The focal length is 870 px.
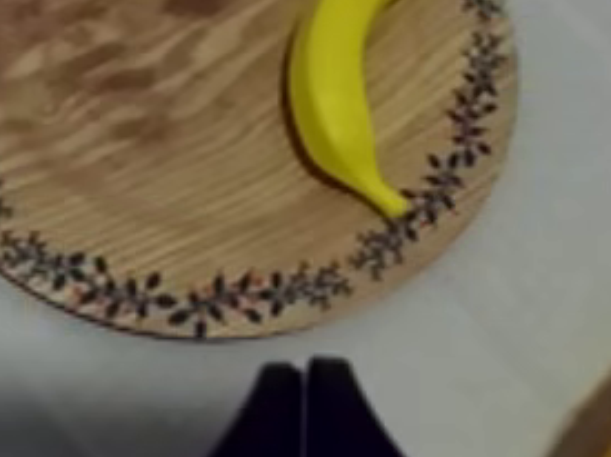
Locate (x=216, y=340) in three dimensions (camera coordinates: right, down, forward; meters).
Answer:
(-0.036, 0.045, 0.345)

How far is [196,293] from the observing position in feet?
1.135

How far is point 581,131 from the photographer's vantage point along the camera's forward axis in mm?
427

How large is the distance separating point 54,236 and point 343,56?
144 mm

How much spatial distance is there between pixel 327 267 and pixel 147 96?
110 millimetres

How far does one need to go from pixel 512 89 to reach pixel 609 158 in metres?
0.068

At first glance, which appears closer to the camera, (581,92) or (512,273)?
(512,273)

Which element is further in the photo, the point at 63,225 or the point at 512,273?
the point at 512,273

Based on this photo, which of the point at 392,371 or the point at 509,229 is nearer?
the point at 392,371

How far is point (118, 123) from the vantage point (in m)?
0.370

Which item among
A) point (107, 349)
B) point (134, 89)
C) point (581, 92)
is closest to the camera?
point (107, 349)

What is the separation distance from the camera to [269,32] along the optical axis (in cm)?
40.1

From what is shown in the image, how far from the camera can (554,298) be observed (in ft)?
1.292

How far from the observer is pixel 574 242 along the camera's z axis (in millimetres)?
406

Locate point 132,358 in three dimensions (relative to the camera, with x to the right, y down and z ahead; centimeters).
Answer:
(-7.0, 5.2, 34.0)

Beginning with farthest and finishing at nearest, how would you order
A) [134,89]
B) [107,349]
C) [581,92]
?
[581,92] → [134,89] → [107,349]

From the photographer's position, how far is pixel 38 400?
32.6 centimetres

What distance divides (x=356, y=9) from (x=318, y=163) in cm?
7.2

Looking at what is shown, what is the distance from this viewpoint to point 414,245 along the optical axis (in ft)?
1.218

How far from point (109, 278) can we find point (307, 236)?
8.5 centimetres

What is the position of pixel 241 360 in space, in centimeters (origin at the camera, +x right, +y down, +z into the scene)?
(-2.6, 5.4, 35.1)

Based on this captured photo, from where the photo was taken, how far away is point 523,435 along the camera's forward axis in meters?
0.369

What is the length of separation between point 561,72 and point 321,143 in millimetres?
155
